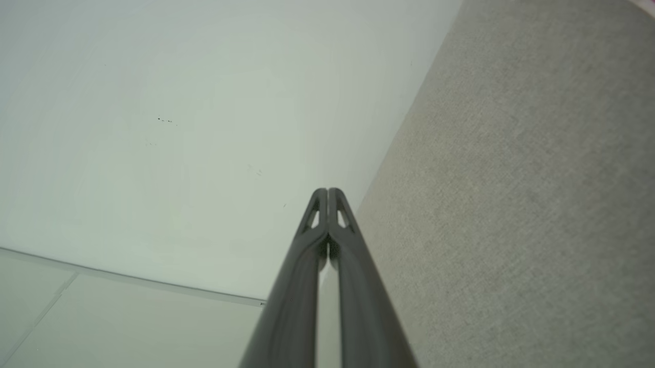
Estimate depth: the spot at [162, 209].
Approximately 0.830 metres.
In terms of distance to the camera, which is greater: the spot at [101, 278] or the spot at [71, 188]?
I'd go with the spot at [101, 278].
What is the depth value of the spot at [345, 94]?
0.580 metres or so.
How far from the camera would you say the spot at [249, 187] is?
Somewhere near 0.755 metres.
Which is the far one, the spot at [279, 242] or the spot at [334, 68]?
It's the spot at [279, 242].
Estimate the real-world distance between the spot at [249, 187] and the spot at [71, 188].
Best guess: 0.621 metres.
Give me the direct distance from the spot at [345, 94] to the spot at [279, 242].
About 0.563 metres.
